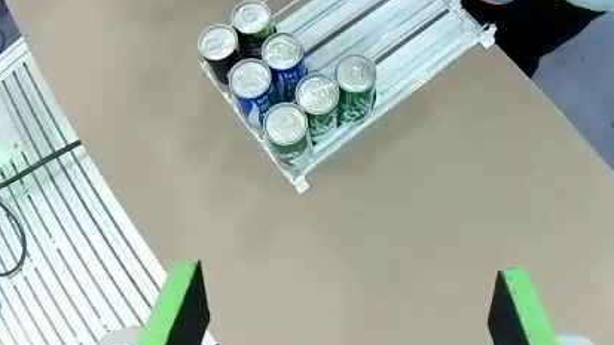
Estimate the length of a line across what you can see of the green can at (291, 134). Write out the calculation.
Actual size ≈ 4.8 cm
Endpoints: (267, 140), (308, 131)
Size in pixels = √((308 − 267)² + (140 − 131)²) = 42 px
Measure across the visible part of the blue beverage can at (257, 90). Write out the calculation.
Actual size ≈ 4.6 cm
Endpoints: (237, 100), (272, 84)
Size in pixels = √((272 − 237)² + (100 − 84)²) = 38 px
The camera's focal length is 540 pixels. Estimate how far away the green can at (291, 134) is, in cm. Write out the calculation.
Distance from the camera = focal length × actual size ÷ size in pixels = 540 × 4.8 ÷ 42 = 61.7 cm
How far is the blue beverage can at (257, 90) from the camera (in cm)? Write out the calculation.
Distance from the camera = focal length × actual size ÷ size in pixels = 540 × 4.6 ÷ 38 = 65.4 cm
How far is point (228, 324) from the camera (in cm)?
68.1
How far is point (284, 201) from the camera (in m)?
0.73
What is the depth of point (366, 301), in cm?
68.9
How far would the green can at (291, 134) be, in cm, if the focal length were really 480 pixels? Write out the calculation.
Distance from the camera = focal length × actual size ÷ size in pixels = 480 × 4.8 ÷ 42 = 54.9 cm
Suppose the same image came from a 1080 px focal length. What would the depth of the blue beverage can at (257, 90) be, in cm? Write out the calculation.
Distance from the camera = focal length × actual size ÷ size in pixels = 1080 × 4.6 ÷ 38 = 130.7 cm
